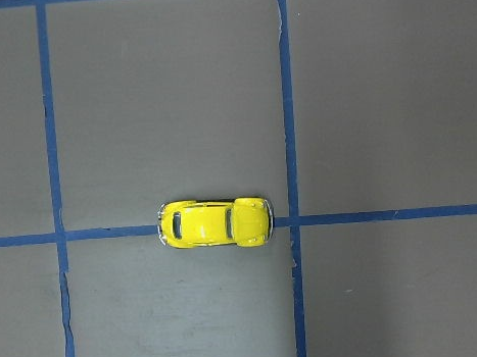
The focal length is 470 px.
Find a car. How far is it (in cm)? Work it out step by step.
Position in the image: (239, 221)
Edges: (158, 224), (273, 221)
Apparent span = √((273 − 158)² + (224 − 221)²) = 115 px
True span ≈ 11.2 cm
Depth = focal length × true span / apparent span = 470 × 11.2 / 115 = 45.8 cm
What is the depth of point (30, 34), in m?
0.47
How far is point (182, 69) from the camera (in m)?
0.47
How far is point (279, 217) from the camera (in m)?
0.48
